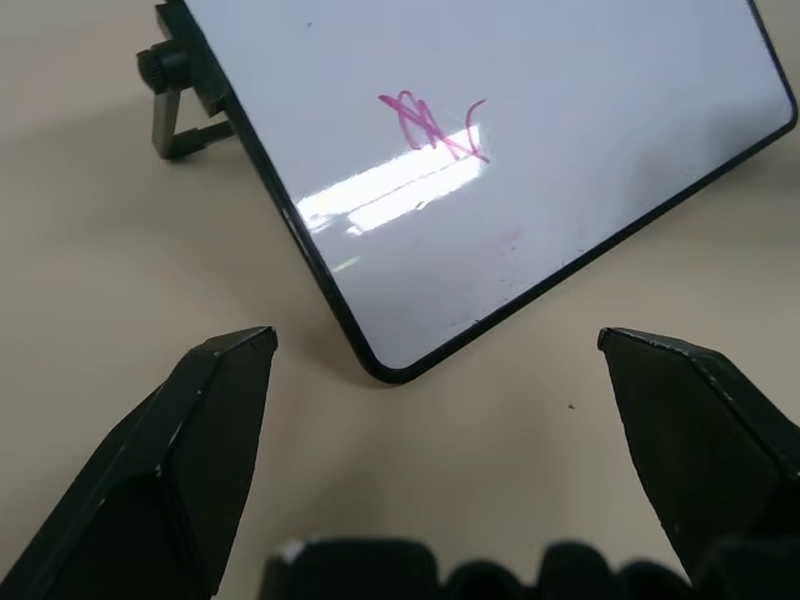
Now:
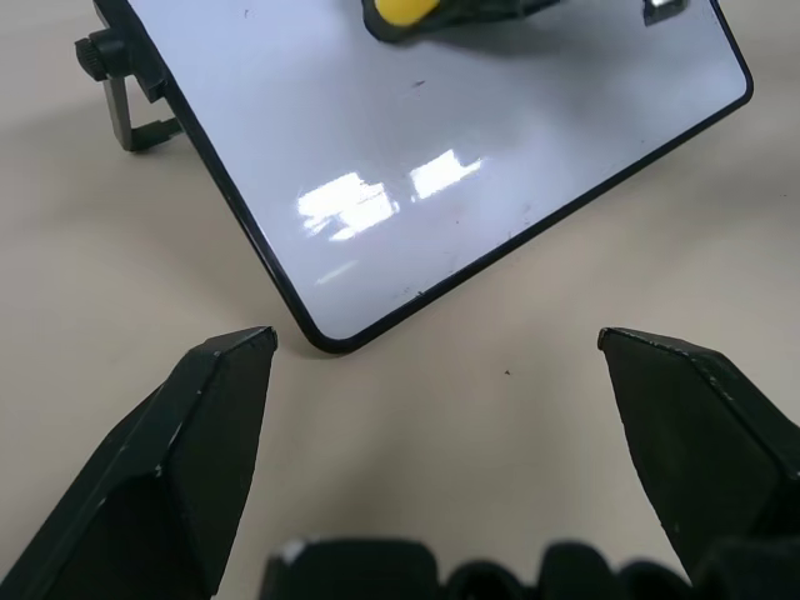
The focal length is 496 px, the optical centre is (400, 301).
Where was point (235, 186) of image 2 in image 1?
[294, 208]
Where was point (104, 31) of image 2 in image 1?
[167, 43]
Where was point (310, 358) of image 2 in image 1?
[363, 387]
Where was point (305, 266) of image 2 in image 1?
[363, 293]
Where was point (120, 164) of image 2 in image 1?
[155, 172]
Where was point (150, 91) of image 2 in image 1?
[211, 106]
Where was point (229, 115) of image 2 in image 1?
[289, 132]
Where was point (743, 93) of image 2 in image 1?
[789, 119]
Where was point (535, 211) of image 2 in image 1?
[588, 238]
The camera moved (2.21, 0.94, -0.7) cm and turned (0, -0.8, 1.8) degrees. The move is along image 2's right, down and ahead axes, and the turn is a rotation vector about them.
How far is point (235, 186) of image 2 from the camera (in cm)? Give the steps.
In image 1: (294, 208)
Lens distortion: small
With the camera's turn undone = (294, 208) rotated by (0, 0.8, -1.8) degrees = (298, 212)
Shift in x = 298 - 235 = 63 px
Pixels from centre = 298 - 400 = -102 px
Depth = (focal length × move right - pixels from centre × move ahead) / shift = (496 × 2.21 - (-102) × (-0.7)) / 63 = (1096.16 - 71.4) / 63 = 1024.76 / 63 = 16.3 cm
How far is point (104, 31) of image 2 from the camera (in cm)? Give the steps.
In image 1: (167, 43)
Lens distortion: small
With the camera's turn undone = (167, 43) rotated by (0, 0.8, -1.8) degrees = (167, 52)
Shift in x = 167 - 104 = 63 px
Pixels from centre = 167 - 400 = -233 px
Depth = (focal length × move right - pixels from centre × move ahead) / shift = (496 × 2.21 - (-233) × (-0.7)) / 63 = (1096.16 - 163.1) / 63 = 933.06 / 63 = 14.8 cm
